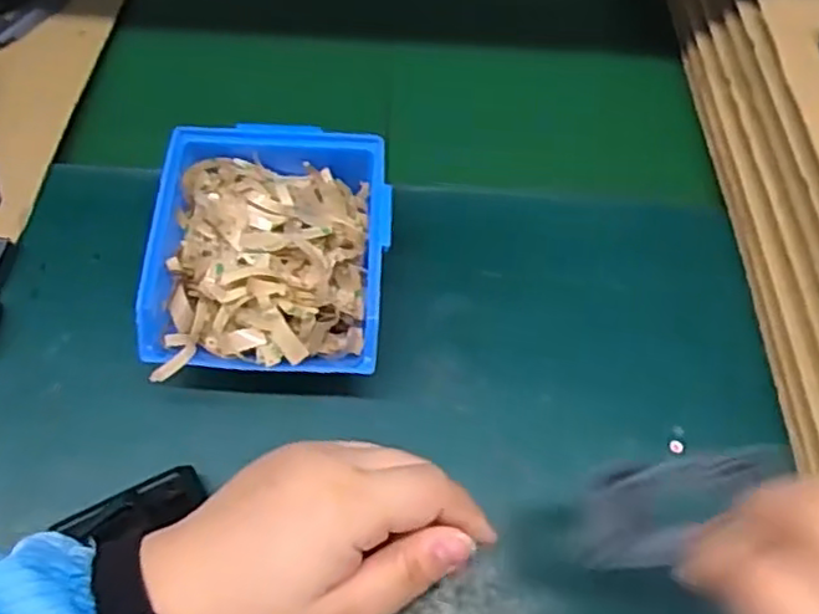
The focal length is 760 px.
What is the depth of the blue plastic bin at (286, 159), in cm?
42.1
